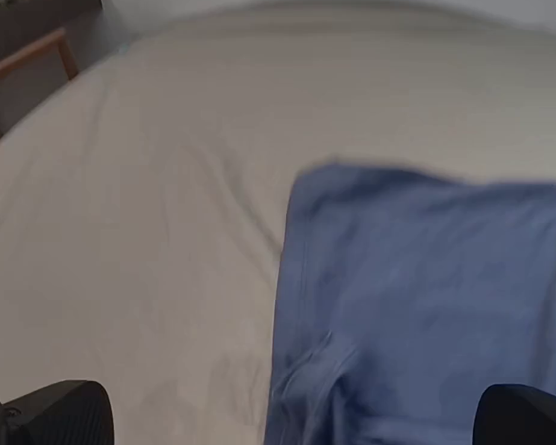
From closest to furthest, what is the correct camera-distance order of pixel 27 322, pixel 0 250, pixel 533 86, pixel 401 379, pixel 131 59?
pixel 401 379
pixel 27 322
pixel 0 250
pixel 533 86
pixel 131 59

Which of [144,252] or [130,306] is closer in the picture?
[130,306]

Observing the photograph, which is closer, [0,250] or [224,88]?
[0,250]

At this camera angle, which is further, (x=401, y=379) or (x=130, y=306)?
(x=130, y=306)

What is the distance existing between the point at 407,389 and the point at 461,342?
49 mm

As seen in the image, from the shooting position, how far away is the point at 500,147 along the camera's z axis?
33.3cm

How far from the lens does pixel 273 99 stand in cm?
44.6

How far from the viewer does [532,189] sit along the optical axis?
0.280 meters

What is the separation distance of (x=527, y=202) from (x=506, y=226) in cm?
5.0

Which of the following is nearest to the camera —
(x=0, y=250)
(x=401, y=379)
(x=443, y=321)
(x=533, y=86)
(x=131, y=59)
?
(x=401, y=379)

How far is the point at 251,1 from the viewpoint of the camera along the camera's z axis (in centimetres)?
97.3

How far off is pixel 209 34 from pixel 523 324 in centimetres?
87.2

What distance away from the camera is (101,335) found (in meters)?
0.219

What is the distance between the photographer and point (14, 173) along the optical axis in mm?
407

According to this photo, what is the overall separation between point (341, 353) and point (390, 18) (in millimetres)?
863

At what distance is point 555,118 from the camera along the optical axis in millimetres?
377

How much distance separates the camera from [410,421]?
0.528 feet

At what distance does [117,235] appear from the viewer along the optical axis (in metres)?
0.289

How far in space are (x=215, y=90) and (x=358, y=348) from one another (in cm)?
43.2

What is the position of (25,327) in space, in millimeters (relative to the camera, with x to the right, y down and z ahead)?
(-209, 86, 225)

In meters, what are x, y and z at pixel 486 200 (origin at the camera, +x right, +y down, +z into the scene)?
(0.190, -0.020, 0.275)

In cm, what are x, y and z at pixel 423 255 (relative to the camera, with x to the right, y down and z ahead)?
(10.9, 2.5, 24.2)

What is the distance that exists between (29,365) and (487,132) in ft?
1.689
